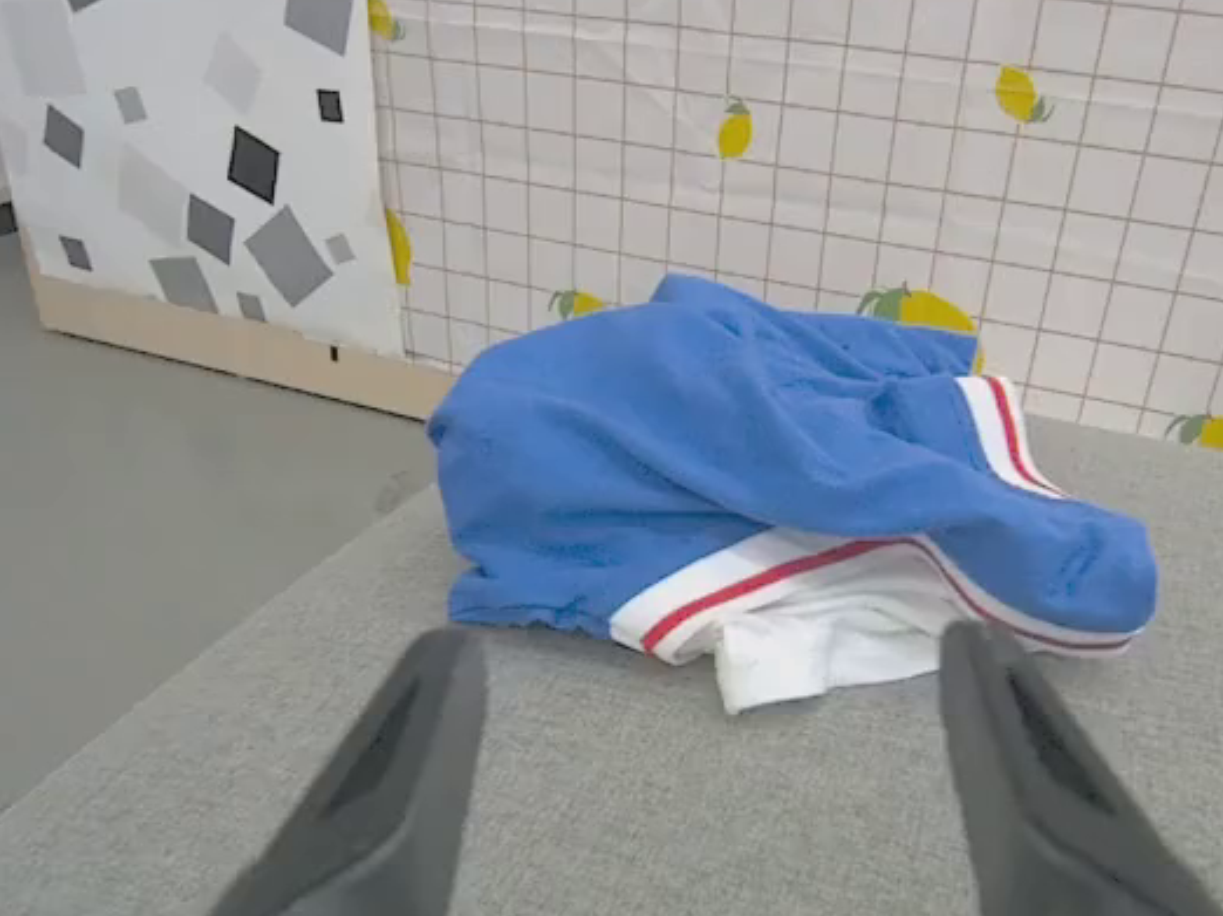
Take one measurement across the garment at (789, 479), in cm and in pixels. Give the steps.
Actual size ~ 19.0 cm
Edges: (450, 532), (1026, 443)
Size in the image = sqrt((1026 - 450)**2 + (532 - 443)**2) = 583 px
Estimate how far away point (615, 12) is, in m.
0.992
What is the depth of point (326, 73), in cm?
112.7
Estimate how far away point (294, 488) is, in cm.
120.1
